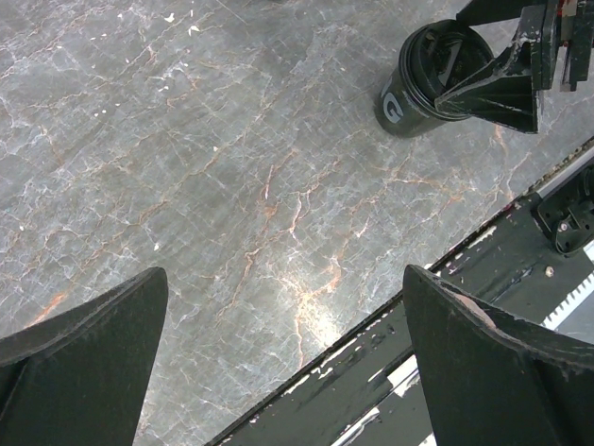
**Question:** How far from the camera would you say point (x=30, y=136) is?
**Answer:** About 0.342 m from the camera.

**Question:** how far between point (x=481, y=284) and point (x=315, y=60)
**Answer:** Around 0.295 m.

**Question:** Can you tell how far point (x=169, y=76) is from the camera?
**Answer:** 0.387 m, roughly.

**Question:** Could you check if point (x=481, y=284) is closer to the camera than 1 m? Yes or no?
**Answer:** yes

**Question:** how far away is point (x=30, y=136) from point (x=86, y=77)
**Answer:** They're about 0.072 m apart.

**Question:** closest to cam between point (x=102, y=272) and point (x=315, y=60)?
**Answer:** The nearer one is point (x=102, y=272).

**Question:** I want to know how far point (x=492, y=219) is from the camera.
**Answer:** 0.461 m from the camera.

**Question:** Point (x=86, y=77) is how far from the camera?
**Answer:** Depth: 0.364 m.

